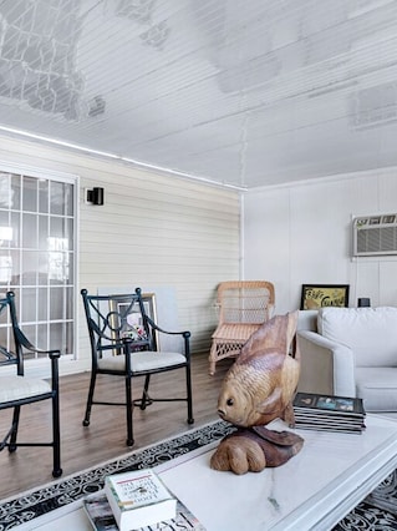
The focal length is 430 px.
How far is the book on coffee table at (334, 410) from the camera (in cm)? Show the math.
Edge pixels: (293, 409), (365, 416)
True span ~ 31.1 cm
Span in pixels = sqrt((365 - 293)**2 + (416 - 409)**2) = 72 px
Distance from the camera = focal length * true span / span in pixels = 430 * 31.1 / 72 = 185.7 cm
